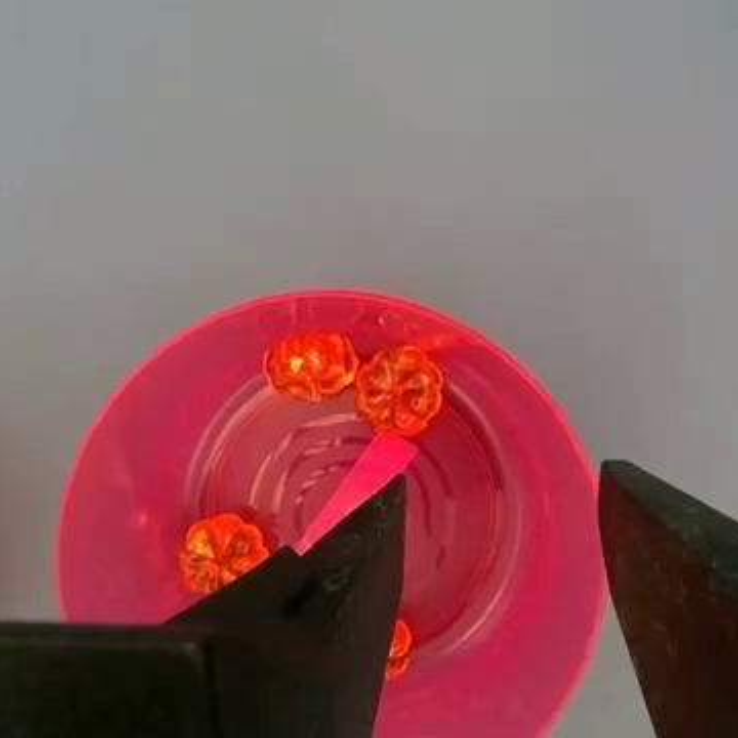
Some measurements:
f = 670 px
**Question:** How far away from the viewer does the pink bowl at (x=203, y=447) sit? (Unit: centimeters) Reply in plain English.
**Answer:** Looking through the camera, the pink bowl at (x=203, y=447) is about 18.0 centimeters away.

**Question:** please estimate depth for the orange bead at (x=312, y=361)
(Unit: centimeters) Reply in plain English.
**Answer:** The orange bead at (x=312, y=361) sits 16.5 centimeters from the camera.

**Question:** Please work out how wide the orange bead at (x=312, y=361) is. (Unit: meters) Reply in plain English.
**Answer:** In reality, the orange bead at (x=312, y=361) is 0.023 meters wide.

